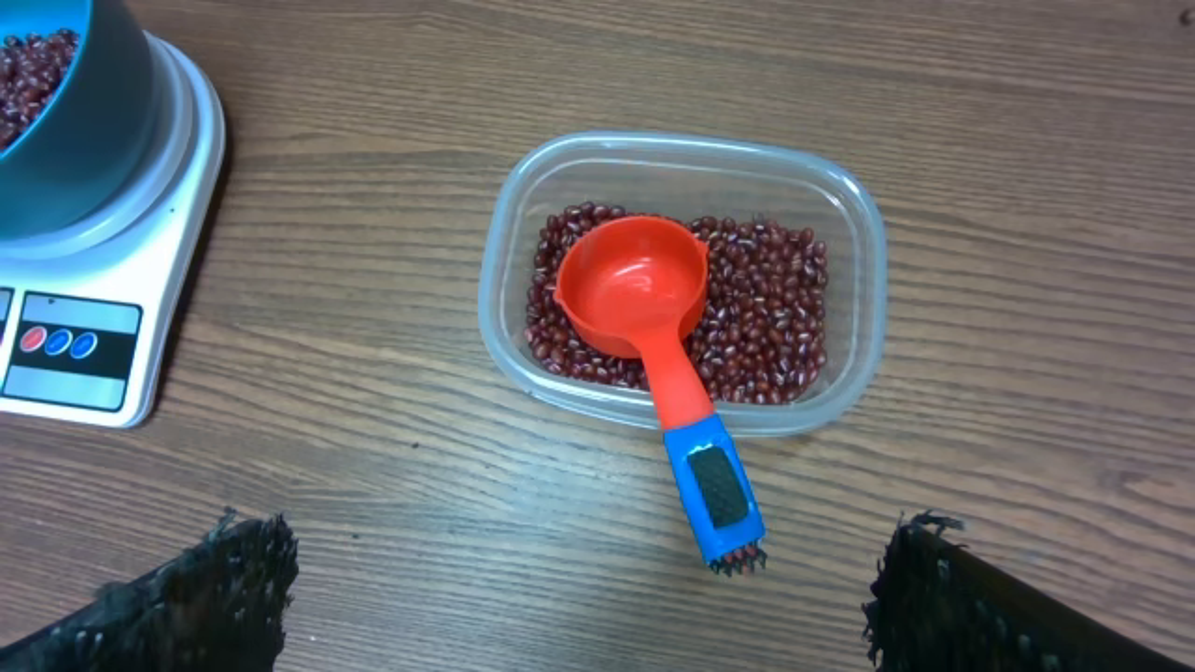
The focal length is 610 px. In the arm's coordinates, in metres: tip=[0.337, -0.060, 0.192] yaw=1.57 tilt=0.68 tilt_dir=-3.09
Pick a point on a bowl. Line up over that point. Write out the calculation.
Bowl: pixel (678, 176)
Where the gripper would land: (610, 510)
Offset right in the picture ≈ 0.030 m
Offset up in the picture ≈ 0.144 m
Picture right, in the arm's axes = (cos(yaw), sin(yaw)) = (cos(1.57), sin(1.57)) = (0.001, 1.000)
Picture up, in the arm's axes = (-sin(yaw), cos(yaw)) = (-1.000, 0.001)
Move = offset right * picture right + offset up * picture up = 0.030 * (0.001, 1.000) + 0.144 * (-1.000, 0.001) = (-0.144, 0.030) m
Target = tip + move = (0.337, -0.060) + (-0.144, 0.030) = (0.193, -0.030) m
Length of the move = sqrt((-0.144)^2 + 0.030^2) = 0.147 m
Lined up before the move (within 0.02 m)? 0.147 >= 0.02, so no
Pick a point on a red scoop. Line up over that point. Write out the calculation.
Red scoop: pixel (632, 269)
Where the gripper would land: (610, 510)
Offset right in the picture ≈ 0.010 m
Offset up in the picture ≈ 0.110 m
Picture right, in the arm's axes = (cos(yaw), sin(yaw)) = (cos(1.57), sin(1.57)) = (0.001, 1.000)
Picture up, in the arm's axes = (-sin(yaw), cos(yaw)) = (-1.000, 0.001)
Move = offset right * picture right + offset up * picture up = 0.010 * (0.001, 1.000) + 0.110 * (-1.000, 0.001) = (-0.110, 0.010) m
Target = tip + move = (0.337, -0.060) + (-0.110, 0.010) = (0.227, -0.050) m
Length of the move = sqrt((-0.110)^2 + 0.010^2) = 0.110 m
Lined up before the move (within 0.02 m)? 0.110 >= 0.02, so no
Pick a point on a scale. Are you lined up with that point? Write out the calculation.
Scale: pixel (94, 277)
Where the gripper would land: (610, 510)
Offset right in the picture ≈ -0.270 m
Offset up in the picture ≈ 0.114 m
Picture right, in the arm's axes = (cos(yaw), sin(yaw)) = (cos(1.57), sin(1.57)) = (0.001, 1.000)
Picture up, in the arm's axes = (-sin(yaw), cos(yaw)) = (-1.000, 0.001)
Move = offset right * picture right + offset up * picture up = -0.270 * (0.001, 1.000) + 0.114 * (-1.000, 0.001) = (-0.114, -0.270) m
Target = tip + move = (0.337, -0.060) + (-0.114, -0.270) = (0.223, -0.330) m
Length of the move = sqrt((-0.114)^2 + (-0.270)^2) = 0.293 m
Lined up (within 0.02 m)? 0.293 >= 0.02, so no
